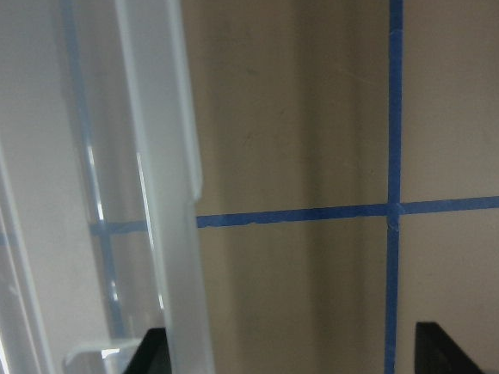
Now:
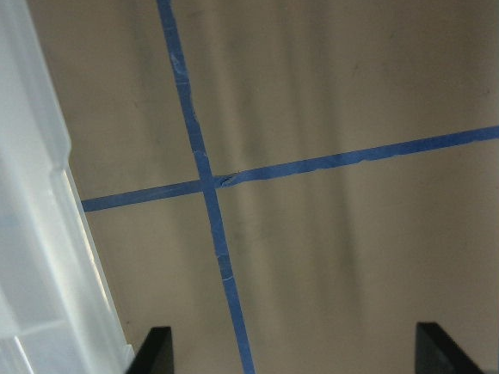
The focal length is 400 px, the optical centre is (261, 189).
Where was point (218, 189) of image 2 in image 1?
[112, 235]
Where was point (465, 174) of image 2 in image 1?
[350, 246]
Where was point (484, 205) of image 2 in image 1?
[368, 278]
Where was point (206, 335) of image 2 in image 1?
out of view
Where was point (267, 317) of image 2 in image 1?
hidden
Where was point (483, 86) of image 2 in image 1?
[368, 167]
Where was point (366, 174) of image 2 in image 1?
[255, 236]
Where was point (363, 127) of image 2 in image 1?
[253, 192]
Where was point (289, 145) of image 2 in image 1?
[181, 201]
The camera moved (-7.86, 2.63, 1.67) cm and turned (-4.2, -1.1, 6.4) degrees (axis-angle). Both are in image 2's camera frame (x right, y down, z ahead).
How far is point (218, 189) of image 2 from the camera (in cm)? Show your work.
In image 1: (112, 235)
Lens distortion: small
Without the rotation = (112, 235) rotated by (4.2, 1.1, -6.4) degrees = (126, 221)
Shift in x = 126 - 218 = -92 px
Pixels from centre = 126 - 261 = -135 px
Depth = (focal length * move right - pixels from centre * move ahead) / shift = (400 * (-7.86) - (-135) * 1.67) / (-92) = (-3144 - (-225.45)) / (-92) = -2918.55 / (-92) = 31.7 cm
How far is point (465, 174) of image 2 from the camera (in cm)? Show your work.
In image 1: (350, 246)
Lens distortion: small
Without the rotation = (350, 246) rotated by (4.2, 1.1, -6.4) degrees = (362, 206)
Shift in x = 362 - 465 = -103 px
Pixels from centre = 362 - 261 = 101 px
Depth = (focal length * move right - pixels from centre * move ahead) / shift = (400 * (-7.86) - 101 * 1.67) / (-103) = (-3144 - 168.67) / (-103) = -3312.67 / (-103) = 32.2 cm
